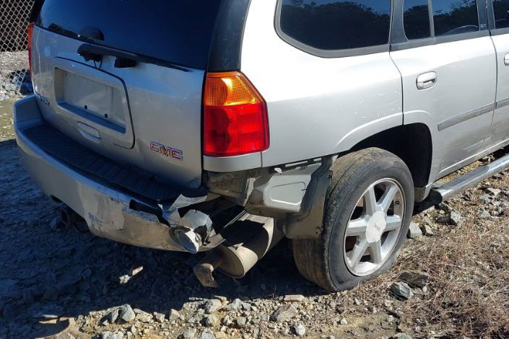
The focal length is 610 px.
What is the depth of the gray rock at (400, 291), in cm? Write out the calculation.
Endpoints: (389, 290), (412, 290)
Actual span: about 12.6 cm
Span in the image = 412 - 389 = 23 px
Distance = focal length * actual span / span in the image = 610 * 12.6 / 23 = 334.2 cm
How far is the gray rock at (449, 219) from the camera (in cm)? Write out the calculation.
Endpoints: (436, 218), (461, 222)
Actual span: about 18.0 cm
Span in the image = sqrt((461 - 436)^2 + (222 - 218)^2) = 25 px
Distance = focal length * actual span / span in the image = 610 * 18.0 / 25 = 439.2 cm
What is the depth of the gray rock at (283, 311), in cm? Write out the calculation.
Endpoints: (271, 318), (295, 308)
Actual span: about 14.1 cm
Span in the image = sqrt((295 - 271)^2 + (318 - 308)^2) = 26 px
Distance = focal length * actual span / span in the image = 610 * 14.1 / 26 = 330.8 cm
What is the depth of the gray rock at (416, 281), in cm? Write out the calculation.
Endpoints: (398, 277), (430, 280)
Actual span: about 18.4 cm
Span in the image = sqrt((430 - 398)^2 + (280 - 277)^2) = 32 px
Distance = focal length * actual span / span in the image = 610 * 18.4 / 32 = 350.8 cm
